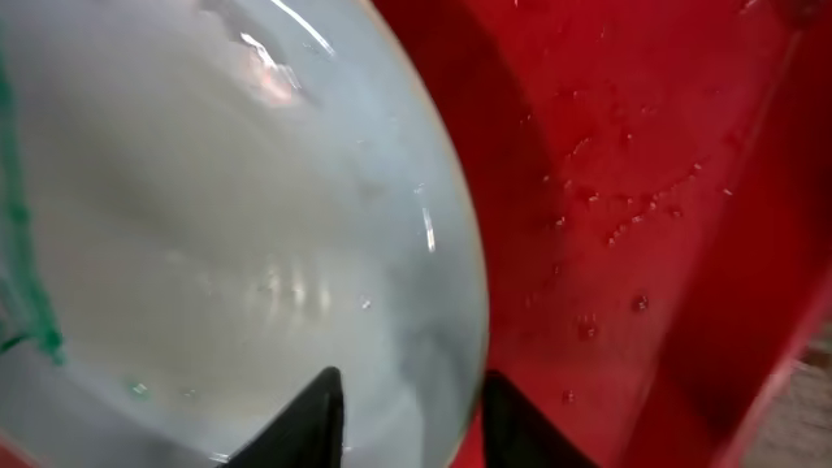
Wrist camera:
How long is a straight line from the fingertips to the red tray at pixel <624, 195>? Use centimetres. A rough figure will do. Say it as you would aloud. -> Six centimetres
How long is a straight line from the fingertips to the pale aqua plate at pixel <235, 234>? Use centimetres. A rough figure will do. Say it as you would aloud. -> Six centimetres
